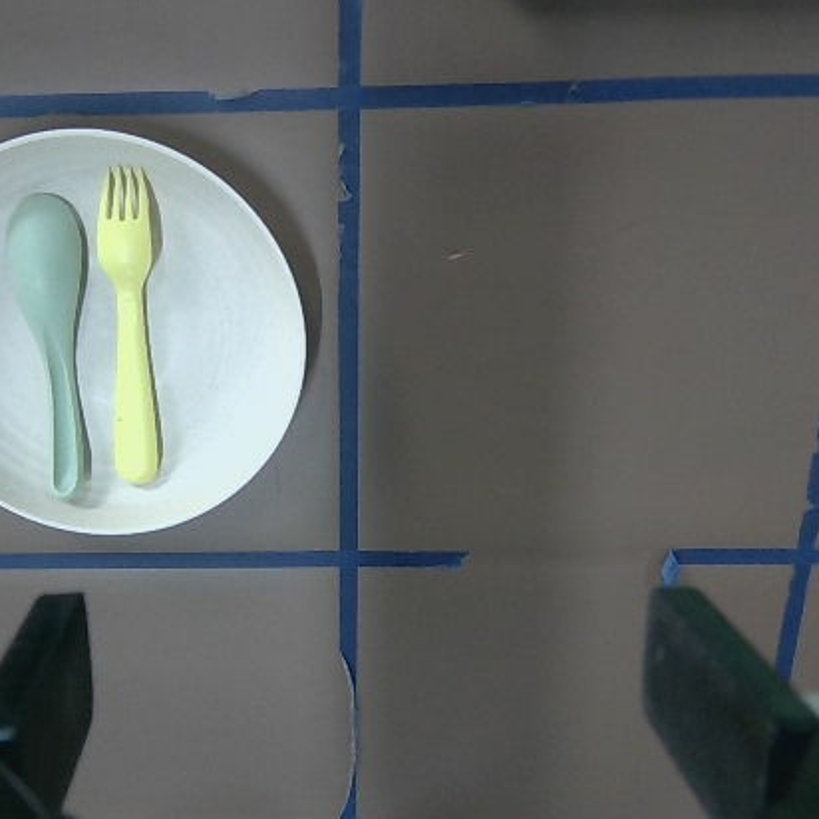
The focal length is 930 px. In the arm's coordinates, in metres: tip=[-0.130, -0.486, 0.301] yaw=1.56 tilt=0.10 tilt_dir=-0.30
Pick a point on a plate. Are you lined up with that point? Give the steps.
Plate: pixel (227, 319)
Where the gripper would land: (354, 277)
Gap right in the image ≈ -0.062 m
Gap up in the image ≈ -0.019 m
Image right, in the arm's axes = (cos(yaw), sin(yaw)) = (cos(1.56), sin(1.56)) = (0.011, 1.000)
Image up, in the arm's axes = (-sin(yaw), cos(yaw)) = (-1.000, 0.011)
Move = gap right * image right + gap up * image up = -0.062 * (0.011, 1.000) + (-0.019) * (-1.000, 0.011) = (0.018, -0.062) m
Target = tip + move = (-0.130, -0.486) + (0.018, -0.062) = (-0.112, -0.548) m
Distance to move = sqrt(0.018^2 + (-0.062)^2) = 0.065 m
Lined up (within 0.02 m)? 0.065 >= 0.02, so no
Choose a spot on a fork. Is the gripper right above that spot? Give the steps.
Fork: pixel (126, 235)
Where the gripper would land: (354, 277)
Gap right in the image ≈ -0.105 m
Gap up in the image ≈ 0.025 m
Image right, in the arm's axes = (cos(yaw), sin(yaw)) = (cos(1.56), sin(1.56)) = (0.011, 1.000)
Image up, in the arm's axes = (-sin(yaw), cos(yaw)) = (-1.000, 0.011)
Move = gap right * image right + gap up * image up = -0.105 * (0.011, 1.000) + 0.025 * (-1.000, 0.011) = (-0.026, -0.105) m
Target = tip + move = (-0.130, -0.486) + (-0.026, -0.105) = (-0.156, -0.591) m
Distance to move = sqrt((-0.026)^2 + (-0.105)^2) = 0.108 m
Lined up (within 0.02 m)? 0.108 >= 0.02, so no
